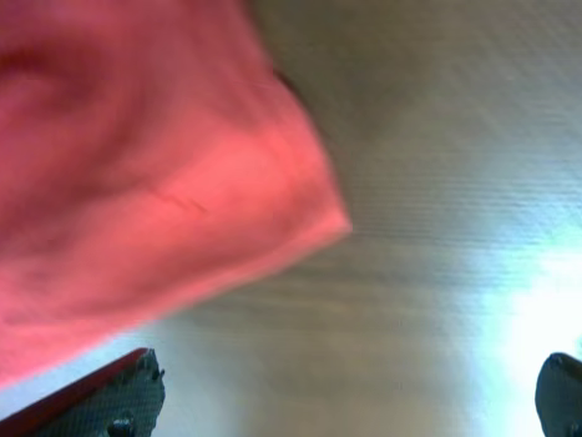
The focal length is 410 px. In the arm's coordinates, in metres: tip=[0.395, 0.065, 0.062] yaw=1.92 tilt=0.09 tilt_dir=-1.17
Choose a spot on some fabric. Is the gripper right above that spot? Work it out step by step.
Fabric: at (146, 191)
Spot straight below the gripper: (367, 235)
Offset right in the image: about -0.088 m
Offset up in the image: about 0.015 m
Image right, in the arm's axes = (cos(yaw), sin(yaw)) = (cos(1.92), sin(1.92)) = (-0.342, 0.940)
Image up, in the arm's axes = (-sin(yaw), cos(yaw)) = (-0.940, -0.342)
Move = offset right * image right + offset up * image up = -0.088 * (-0.342, 0.940) + 0.015 * (-0.940, -0.342) = (0.016, -0.088) m
Goal = tip + move = (0.395, 0.065) + (0.016, -0.088) = (0.411, -0.023) m
Distance to move = sqrt(0.016^2 + (-0.088)^2) = 0.089 m
Lined up (within 0.02 m)? 0.089 >= 0.02, so no
